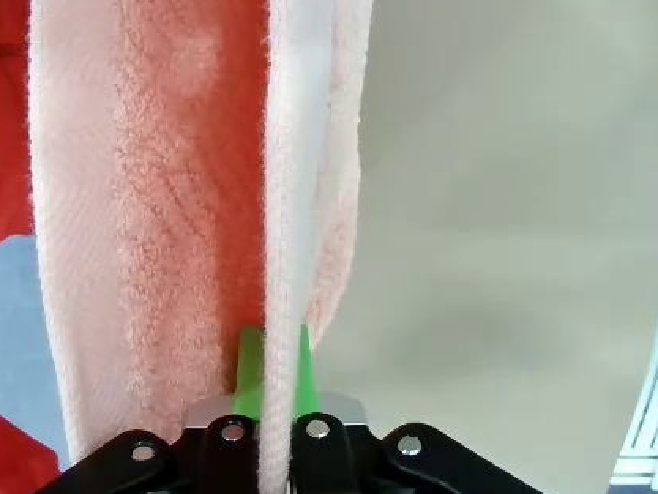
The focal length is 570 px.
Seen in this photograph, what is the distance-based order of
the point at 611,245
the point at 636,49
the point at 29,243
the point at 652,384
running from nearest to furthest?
1. the point at 636,49
2. the point at 611,245
3. the point at 652,384
4. the point at 29,243

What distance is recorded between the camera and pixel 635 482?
69.0 cm

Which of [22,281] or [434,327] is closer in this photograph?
[434,327]

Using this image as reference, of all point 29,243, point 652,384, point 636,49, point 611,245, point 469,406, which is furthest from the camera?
point 29,243

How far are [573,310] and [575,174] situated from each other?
0.125 metres

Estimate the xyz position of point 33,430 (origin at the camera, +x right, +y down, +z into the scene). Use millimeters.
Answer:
(-1060, 690, 1830)

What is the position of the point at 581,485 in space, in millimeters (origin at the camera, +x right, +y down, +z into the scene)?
(274, 258, 541)

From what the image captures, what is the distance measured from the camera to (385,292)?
0.522 m

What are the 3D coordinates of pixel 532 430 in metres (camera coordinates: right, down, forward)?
(0.206, 0.185, 0.534)

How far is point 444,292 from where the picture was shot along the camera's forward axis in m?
0.513

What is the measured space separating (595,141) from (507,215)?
10.3 centimetres

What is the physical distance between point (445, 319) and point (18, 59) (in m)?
0.464

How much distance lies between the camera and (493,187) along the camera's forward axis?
48.2 cm

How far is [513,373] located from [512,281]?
3.64 inches

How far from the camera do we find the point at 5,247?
1.636 meters

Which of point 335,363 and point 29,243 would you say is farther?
point 29,243

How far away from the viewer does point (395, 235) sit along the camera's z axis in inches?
19.97

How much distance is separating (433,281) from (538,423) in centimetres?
18.8

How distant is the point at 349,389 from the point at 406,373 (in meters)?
0.058

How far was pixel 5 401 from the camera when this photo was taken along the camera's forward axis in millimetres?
1822

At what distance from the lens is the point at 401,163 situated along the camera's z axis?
0.490 m

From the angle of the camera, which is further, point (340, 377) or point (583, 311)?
point (340, 377)

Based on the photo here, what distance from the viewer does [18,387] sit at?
1.787m
